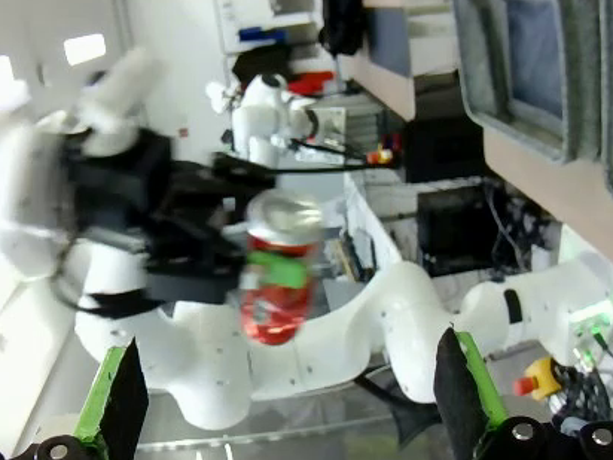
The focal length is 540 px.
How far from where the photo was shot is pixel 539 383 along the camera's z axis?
3.346 ft

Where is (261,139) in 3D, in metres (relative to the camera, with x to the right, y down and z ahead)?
(-0.153, -0.310, 1.857)

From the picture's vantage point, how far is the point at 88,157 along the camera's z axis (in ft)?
1.113

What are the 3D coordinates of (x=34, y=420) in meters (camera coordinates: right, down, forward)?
(-1.357, 0.995, 2.442)

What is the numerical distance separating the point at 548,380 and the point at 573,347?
202 millimetres

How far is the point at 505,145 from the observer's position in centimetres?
87.7

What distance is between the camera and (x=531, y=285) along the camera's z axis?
836mm

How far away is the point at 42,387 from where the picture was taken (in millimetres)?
2594

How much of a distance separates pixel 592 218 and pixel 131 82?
0.584 meters

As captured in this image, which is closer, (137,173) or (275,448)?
(137,173)

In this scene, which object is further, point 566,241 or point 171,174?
point 566,241

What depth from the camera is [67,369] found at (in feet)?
9.611

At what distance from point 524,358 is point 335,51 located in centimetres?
165.9

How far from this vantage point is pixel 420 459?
3612mm

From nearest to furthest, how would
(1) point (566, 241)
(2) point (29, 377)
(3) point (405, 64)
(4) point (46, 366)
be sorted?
(1) point (566, 241) → (3) point (405, 64) → (2) point (29, 377) → (4) point (46, 366)

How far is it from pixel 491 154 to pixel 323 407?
3.517m

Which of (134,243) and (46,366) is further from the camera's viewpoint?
(46,366)

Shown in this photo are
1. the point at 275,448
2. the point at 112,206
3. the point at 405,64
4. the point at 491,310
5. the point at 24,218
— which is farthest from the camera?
the point at 275,448

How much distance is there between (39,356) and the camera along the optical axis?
2621 millimetres

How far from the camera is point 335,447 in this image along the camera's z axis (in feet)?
12.382

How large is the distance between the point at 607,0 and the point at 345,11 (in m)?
1.777

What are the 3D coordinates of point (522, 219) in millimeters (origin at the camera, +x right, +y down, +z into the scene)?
(1103, -44, 2643)

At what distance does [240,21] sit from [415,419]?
443.2 centimetres
